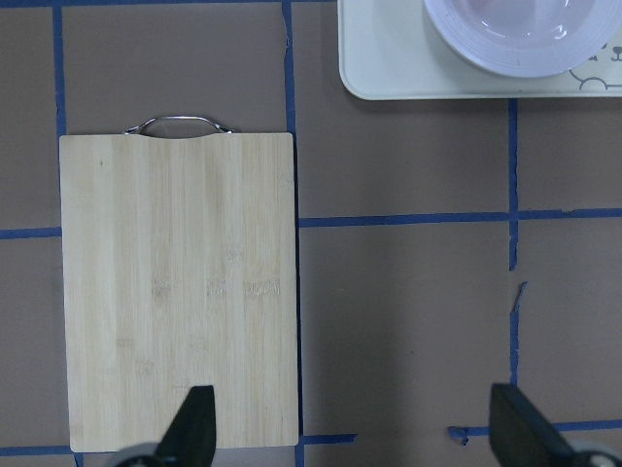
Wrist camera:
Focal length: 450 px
<question>Depth of the spot at (58, 165) from the viewer?
A) 0.85 meters B) 1.54 meters C) 2.80 meters D) 0.47 meters</question>
<answer>D) 0.47 meters</answer>
<question>The spot at (584, 159) from the spot at (342, 328), distance?
A) 0.32 meters B) 0.46 meters</question>
<answer>A) 0.32 meters</answer>
<question>how far away is the spot at (582, 88) from the camera in this shot
A) 1.64 meters B) 0.89 meters C) 0.48 meters</question>
<answer>C) 0.48 meters</answer>
<question>Estimate depth: the spot at (342, 328).
A) 1.84 meters B) 0.95 meters C) 3.58 meters D) 0.49 meters</question>
<answer>D) 0.49 meters</answer>
<question>What is the true 3D distance from the spot at (316, 26) to the spot at (58, 165)?
A) 0.56 meters B) 1.01 meters C) 1.85 meters D) 0.30 meters</question>
<answer>D) 0.30 meters</answer>
<question>i need the depth for the spot at (316, 26)
A) 0.47 meters B) 0.95 meters</question>
<answer>A) 0.47 meters</answer>
<question>Find the depth of the spot at (358, 413).
A) 0.16 meters B) 0.28 meters C) 0.49 meters</question>
<answer>C) 0.49 meters</answer>
